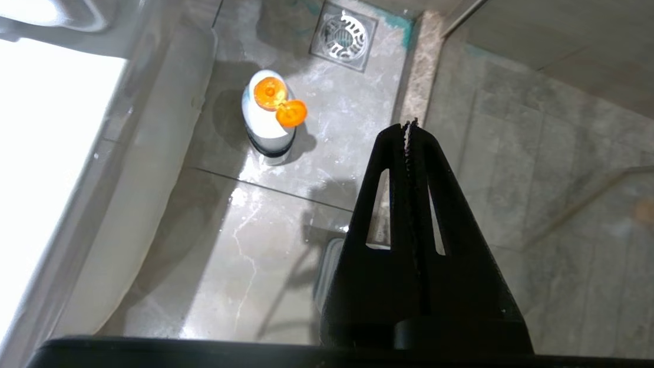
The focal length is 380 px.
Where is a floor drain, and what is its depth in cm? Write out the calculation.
Location: (342, 35)
Endpoints: (316, 26), (370, 46)
Size in pixels = √((370 − 316)² + (46 − 26)²) = 58 px
Physical size ≈ 10.3 cm
Distance from the camera = focal length × physical size ÷ size in pixels = 380 × 10.3 ÷ 58 = 67.5 cm
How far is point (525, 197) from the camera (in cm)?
71.5
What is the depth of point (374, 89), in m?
0.687
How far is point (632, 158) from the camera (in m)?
0.800
